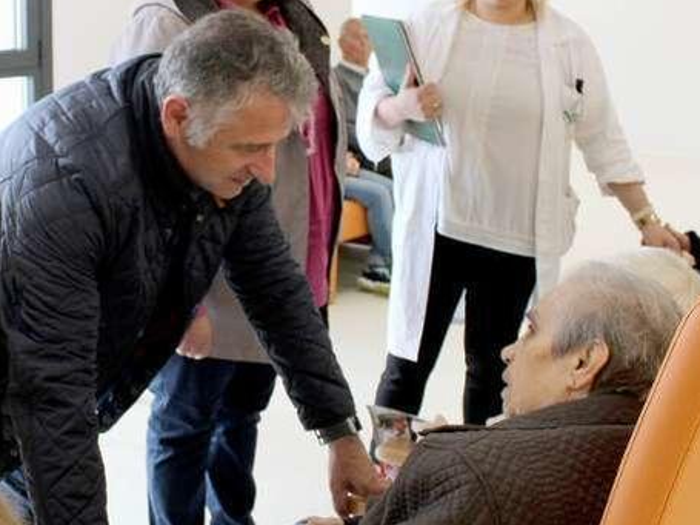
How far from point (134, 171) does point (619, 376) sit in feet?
2.15

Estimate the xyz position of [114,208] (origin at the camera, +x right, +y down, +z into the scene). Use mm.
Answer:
(-302, -69, 1566)

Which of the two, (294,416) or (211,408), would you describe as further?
(294,416)

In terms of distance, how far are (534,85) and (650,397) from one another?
164 centimetres

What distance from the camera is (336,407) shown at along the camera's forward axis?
197 centimetres

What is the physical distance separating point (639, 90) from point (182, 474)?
7.14 m

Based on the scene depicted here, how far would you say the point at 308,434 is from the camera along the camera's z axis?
3512 millimetres

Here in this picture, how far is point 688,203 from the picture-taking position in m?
7.15

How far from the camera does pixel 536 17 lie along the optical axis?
286cm

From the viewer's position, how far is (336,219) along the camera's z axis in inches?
104

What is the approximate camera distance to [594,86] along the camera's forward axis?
9.53 feet

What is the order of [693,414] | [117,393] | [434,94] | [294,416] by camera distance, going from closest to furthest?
[693,414], [117,393], [434,94], [294,416]

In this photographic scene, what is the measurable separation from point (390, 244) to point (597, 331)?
12.2 feet

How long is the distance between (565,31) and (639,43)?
20.4ft

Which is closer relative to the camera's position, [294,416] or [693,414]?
[693,414]

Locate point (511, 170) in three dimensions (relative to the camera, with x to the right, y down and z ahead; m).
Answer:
(0.36, -0.21, 2.83)

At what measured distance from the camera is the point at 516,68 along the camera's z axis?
111 inches

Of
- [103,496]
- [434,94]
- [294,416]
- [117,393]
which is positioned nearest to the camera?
[103,496]

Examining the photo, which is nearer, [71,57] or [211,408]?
[211,408]

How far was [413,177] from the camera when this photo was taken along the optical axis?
292 centimetres

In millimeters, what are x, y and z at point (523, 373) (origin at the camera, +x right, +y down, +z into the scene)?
(220, 141, 1609)

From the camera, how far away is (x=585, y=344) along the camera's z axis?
1.53 metres

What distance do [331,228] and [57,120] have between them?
3.55 feet
